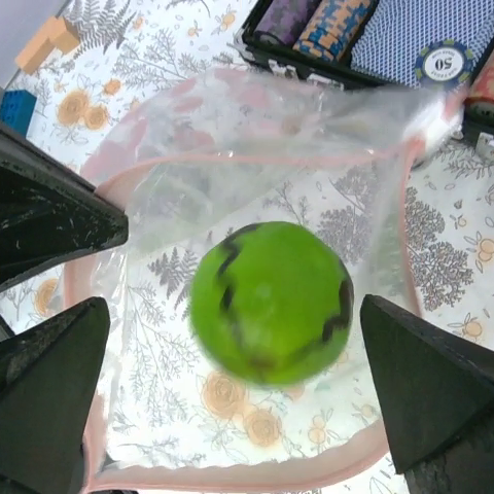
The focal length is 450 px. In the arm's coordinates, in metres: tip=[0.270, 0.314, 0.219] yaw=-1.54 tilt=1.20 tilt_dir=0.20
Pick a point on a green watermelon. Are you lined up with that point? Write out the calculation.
Green watermelon: at (272, 305)
Where the gripper would land if it went straight down: (267, 319)
Offset right in the image: about 0.002 m
Offset up in the image: about 0.006 m
Image right, in the arm's axes = (cos(yaw), sin(yaw)) = (cos(-1.54), sin(-1.54)) = (0.031, -1.000)
Image up, in the arm's axes = (-sin(yaw), cos(yaw)) = (1.000, 0.031)
Move = offset right * image right + offset up * image up = 0.002 * (0.031, -1.000) + 0.006 * (1.000, 0.031) = (0.006, -0.002) m
New position = tip + move = (0.270, 0.314) + (0.006, -0.002) = (0.276, 0.312) m
Distance to move = sqrt(0.006^2 + (-0.002)^2) = 0.006 m
Lined up (within 0.02 m)? 0.006 < 0.02, so yes
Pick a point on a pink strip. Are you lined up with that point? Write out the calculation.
Pink strip: at (248, 473)
Where the gripper would land if it went straight down: (267, 319)
Offset right in the image: about -0.078 m
Offset up in the image: about -0.092 m
Image right, in the arm's axes = (cos(yaw), sin(yaw)) = (cos(-1.54), sin(-1.54)) = (0.031, -1.000)
Image up, in the arm's axes = (-sin(yaw), cos(yaw)) = (1.000, 0.031)
Move = offset right * image right + offset up * image up = -0.078 * (0.031, -1.000) + (-0.092) * (1.000, 0.031) = (-0.094, 0.075) m
New position = tip + move = (0.270, 0.314) + (-0.094, 0.075) = (0.176, 0.389) m
Distance to move = sqrt((-0.094)^2 + 0.075^2) = 0.120 m
Lined up (within 0.02 m)? 0.120 >= 0.02, so no
